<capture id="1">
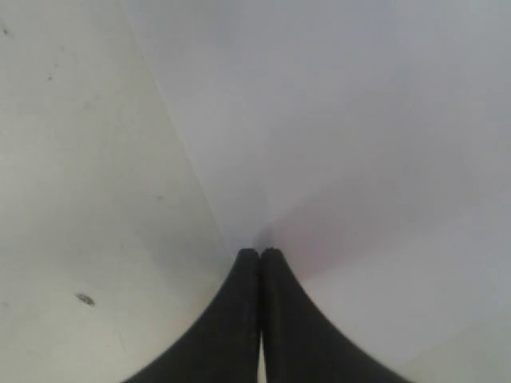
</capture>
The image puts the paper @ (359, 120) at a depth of 126 mm.
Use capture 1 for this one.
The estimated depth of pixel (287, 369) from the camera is 62 mm.
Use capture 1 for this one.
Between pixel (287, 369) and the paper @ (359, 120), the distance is 85 mm.
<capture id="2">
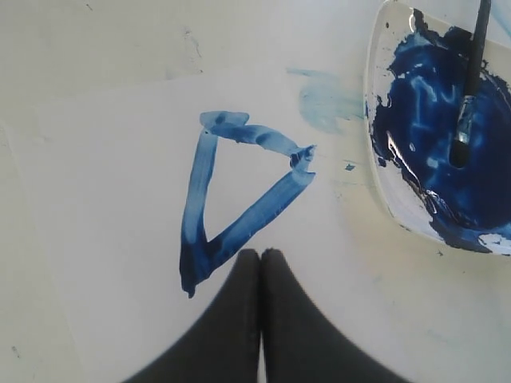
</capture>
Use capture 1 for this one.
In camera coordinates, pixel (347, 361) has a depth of 65 mm.
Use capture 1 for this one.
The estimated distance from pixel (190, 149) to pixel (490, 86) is 104 mm.
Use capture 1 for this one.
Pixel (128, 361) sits 121 mm from the camera.
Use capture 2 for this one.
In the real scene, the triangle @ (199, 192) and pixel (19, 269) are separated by 113 mm, point to point.
